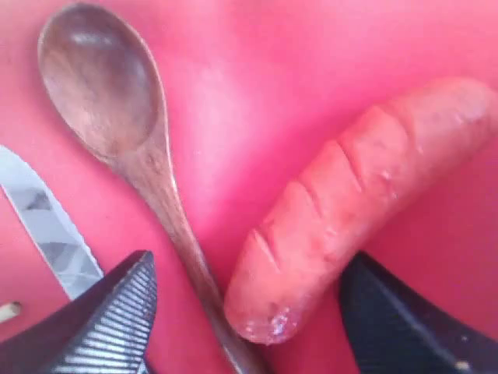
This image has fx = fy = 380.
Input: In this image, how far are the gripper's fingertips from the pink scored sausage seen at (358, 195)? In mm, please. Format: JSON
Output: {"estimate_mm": 44}
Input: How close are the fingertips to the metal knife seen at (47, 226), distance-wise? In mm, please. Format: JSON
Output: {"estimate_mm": 77}
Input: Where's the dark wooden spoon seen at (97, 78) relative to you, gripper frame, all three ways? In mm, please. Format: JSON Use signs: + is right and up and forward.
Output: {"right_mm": -49, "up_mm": 56, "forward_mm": 31}
